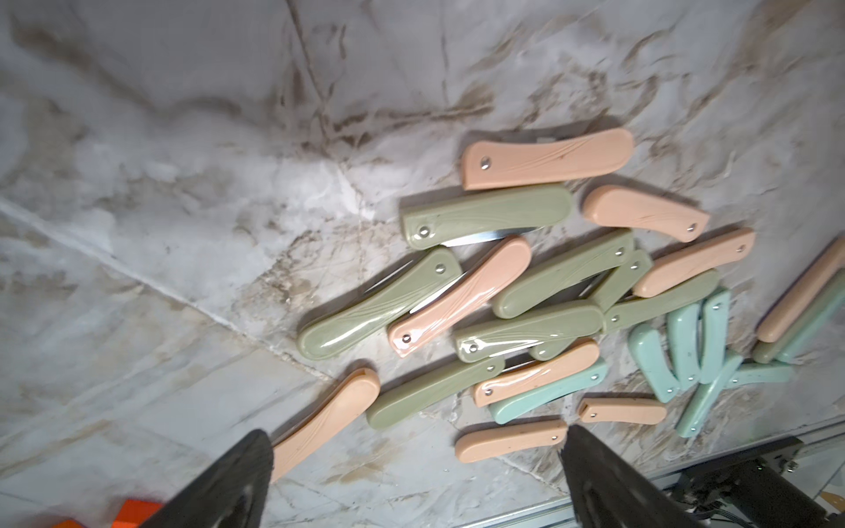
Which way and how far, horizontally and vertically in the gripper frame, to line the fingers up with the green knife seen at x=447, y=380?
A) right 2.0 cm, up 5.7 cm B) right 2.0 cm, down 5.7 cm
B
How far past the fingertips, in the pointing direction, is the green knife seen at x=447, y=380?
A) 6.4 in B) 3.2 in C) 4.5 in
B
